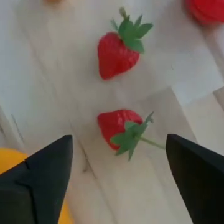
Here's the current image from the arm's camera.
With 6 centimetres more along my pointing direction, would I still be short of the strawberry located at (122, 131)?
A: No
B: Yes
Answer: A
Is the gripper lined up with the strawberry located at (122, 131) to within 2 centimetres?
A: No
B: Yes
Answer: B
